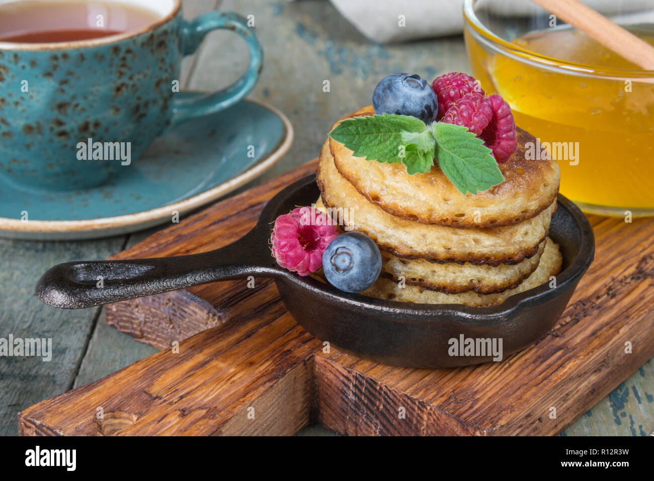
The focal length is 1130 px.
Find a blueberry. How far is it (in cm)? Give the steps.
Position in the image: (405, 97)
Endpoints: (375, 89), (437, 104)
Span in pixels = sqrt((437 - 375)^2 + (104 - 89)^2) = 64 px
Physical span: about 1.9 cm
Depth = focal length * physical span / span in pixels = 1130 * 1.9 / 64 = 33.5 cm
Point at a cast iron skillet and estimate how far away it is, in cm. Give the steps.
Position in the image: (334, 304)
Endpoints: (44, 277), (566, 304)
Span in pixels = sqrt((566 - 44)^2 + (304 - 277)^2) = 523 px
Physical span: about 15.8 cm
Depth = focal length * physical span / span in pixels = 1130 * 15.8 / 523 = 34.1 cm
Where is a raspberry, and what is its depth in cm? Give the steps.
Position in the image: (302, 239)
Endpoints: (285, 268), (319, 210)
Span in pixels = sqrt((319 - 285)^2 + (268 - 210)^2) = 67 px
Physical span: about 2.0 cm
Depth = focal length * physical span / span in pixels = 1130 * 2.0 / 67 = 33.7 cm
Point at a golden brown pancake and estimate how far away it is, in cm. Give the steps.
Position in the image: (429, 234)
Endpoints: (324, 200), (534, 254)
Span in pixels = sqrt((534 - 324)^2 + (254 - 200)^2) = 217 px
Physical span: about 6.5 cm
Depth = focal length * physical span / span in pixels = 1130 * 6.5 / 217 = 33.8 cm
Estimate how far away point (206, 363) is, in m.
0.36
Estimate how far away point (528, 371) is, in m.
0.35
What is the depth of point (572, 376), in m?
0.35
